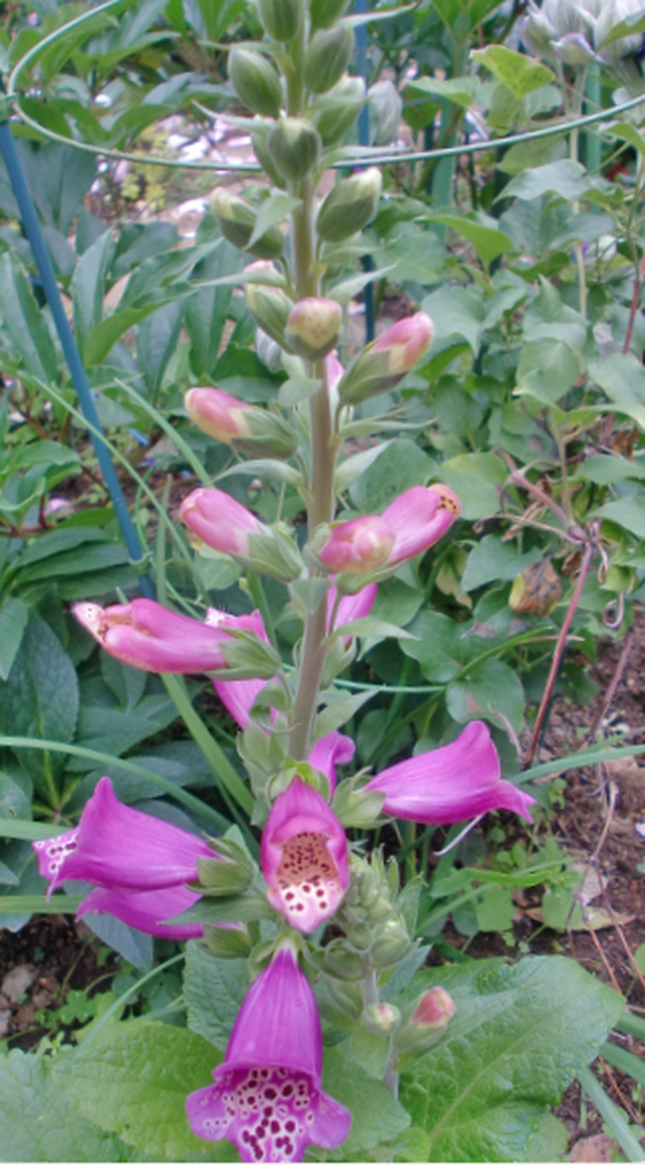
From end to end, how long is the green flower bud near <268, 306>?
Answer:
2.1 cm.
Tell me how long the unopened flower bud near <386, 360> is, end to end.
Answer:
3.0 cm.
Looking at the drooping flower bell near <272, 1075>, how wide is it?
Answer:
3.7 cm.
